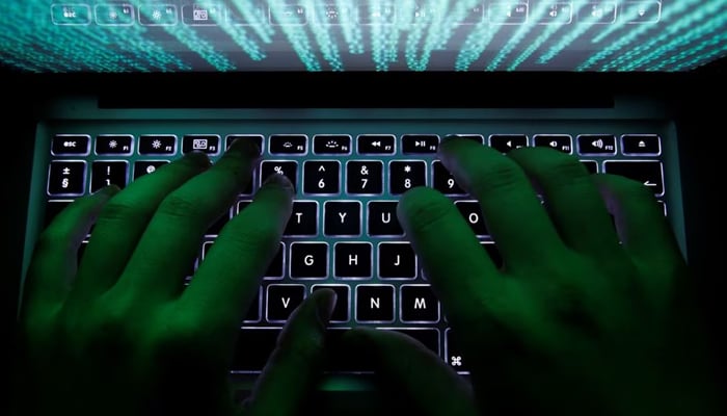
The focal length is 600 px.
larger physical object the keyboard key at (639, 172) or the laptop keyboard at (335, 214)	The laptop keyboard
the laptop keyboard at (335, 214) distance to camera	25.8 cm
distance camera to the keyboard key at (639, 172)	26.1 cm
